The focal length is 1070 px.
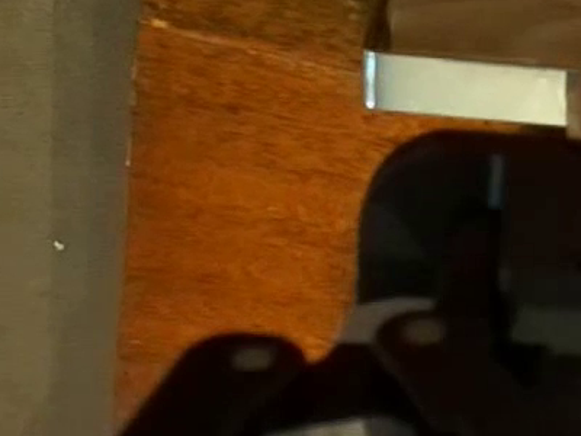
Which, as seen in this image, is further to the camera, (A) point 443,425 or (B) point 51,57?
(B) point 51,57

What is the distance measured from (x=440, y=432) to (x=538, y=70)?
0.186m

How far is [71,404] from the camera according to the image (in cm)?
164.7

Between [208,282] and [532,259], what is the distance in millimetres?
254

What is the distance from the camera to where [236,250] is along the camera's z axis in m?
0.372

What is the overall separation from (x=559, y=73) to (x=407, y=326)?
6.46 inches

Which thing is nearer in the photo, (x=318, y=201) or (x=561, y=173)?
(x=561, y=173)

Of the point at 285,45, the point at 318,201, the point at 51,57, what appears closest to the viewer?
the point at 285,45

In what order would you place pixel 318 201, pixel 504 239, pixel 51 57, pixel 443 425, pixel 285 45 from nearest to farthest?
pixel 443 425 < pixel 504 239 < pixel 285 45 < pixel 318 201 < pixel 51 57

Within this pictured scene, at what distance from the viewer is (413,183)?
6.74 inches

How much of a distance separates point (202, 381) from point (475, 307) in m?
0.035

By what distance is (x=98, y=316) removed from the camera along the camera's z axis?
1.518 m

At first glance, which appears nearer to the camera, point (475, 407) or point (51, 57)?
point (475, 407)

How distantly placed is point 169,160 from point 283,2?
7.2 centimetres

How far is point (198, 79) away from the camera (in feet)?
1.083

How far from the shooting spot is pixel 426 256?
16.7 centimetres

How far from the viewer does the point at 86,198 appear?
1.382 m

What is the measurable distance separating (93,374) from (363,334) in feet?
4.949

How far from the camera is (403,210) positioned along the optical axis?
0.171 metres

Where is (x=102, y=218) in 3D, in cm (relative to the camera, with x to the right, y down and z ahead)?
(-23.0, -0.1, 140.2)

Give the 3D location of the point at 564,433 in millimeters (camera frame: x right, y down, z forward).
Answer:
(25, 20, 95)

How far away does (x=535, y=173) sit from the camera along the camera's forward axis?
0.520ft

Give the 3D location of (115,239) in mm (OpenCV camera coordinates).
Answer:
(-217, 25, 1420)
